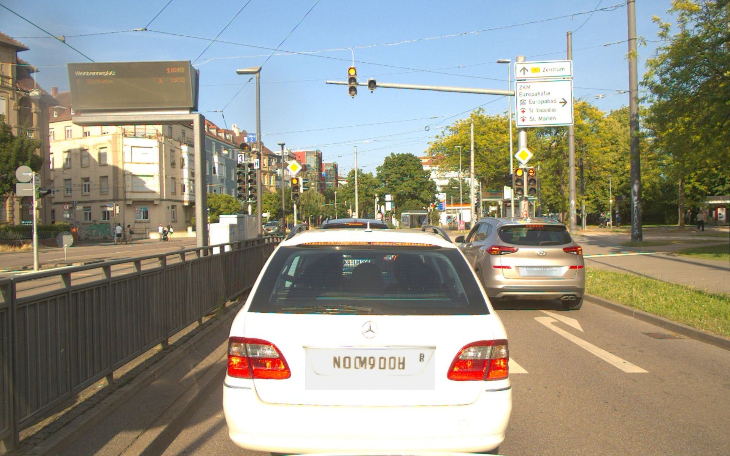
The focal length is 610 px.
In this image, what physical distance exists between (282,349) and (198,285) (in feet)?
15.4

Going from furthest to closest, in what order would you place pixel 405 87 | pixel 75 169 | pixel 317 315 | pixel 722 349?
pixel 75 169 → pixel 405 87 → pixel 722 349 → pixel 317 315

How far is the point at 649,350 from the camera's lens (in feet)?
25.1

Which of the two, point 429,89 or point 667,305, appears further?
point 429,89

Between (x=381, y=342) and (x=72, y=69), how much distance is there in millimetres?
6995

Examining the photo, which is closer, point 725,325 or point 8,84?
point 725,325

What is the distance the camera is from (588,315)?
10.5m

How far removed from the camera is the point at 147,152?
243 ft

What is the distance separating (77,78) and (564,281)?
8.10 m

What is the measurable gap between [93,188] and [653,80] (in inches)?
2705

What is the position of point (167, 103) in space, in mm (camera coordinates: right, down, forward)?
(-2791, -1581, 8404)

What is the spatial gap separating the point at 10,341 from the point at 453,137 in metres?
66.0

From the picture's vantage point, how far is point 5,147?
134 ft

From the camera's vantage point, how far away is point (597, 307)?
37.6 feet

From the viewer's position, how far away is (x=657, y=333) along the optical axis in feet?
29.3

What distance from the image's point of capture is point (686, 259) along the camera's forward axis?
18.6 meters

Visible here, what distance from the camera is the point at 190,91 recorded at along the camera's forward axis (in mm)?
8367

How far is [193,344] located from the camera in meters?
6.72

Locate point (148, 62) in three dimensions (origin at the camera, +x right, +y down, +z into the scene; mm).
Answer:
(-2995, -2075, 8279)

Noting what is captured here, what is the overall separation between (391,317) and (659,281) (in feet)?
36.7

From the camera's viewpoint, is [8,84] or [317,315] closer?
[317,315]

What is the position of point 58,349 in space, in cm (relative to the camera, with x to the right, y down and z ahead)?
(-207, 78, 406)

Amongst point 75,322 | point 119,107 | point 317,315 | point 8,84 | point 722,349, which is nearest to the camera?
point 317,315
